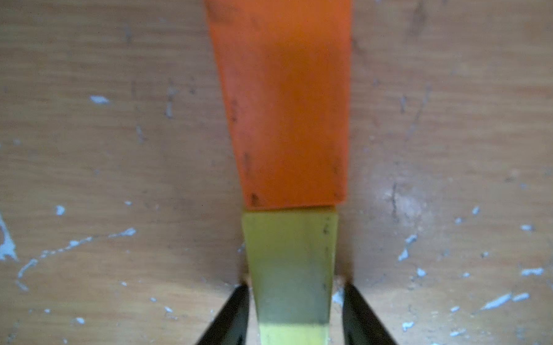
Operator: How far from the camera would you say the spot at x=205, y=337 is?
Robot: ~0.065 metres
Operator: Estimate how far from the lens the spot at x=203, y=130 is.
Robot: ~0.065 metres
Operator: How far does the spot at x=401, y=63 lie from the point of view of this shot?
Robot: ~0.054 metres
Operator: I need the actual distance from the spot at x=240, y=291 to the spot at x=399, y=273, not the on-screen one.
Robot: ~0.068 metres
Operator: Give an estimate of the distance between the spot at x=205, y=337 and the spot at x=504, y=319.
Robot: ~0.140 metres
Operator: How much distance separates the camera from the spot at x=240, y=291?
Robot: ~0.089 metres
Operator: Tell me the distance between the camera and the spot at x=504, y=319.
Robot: ~0.092 metres
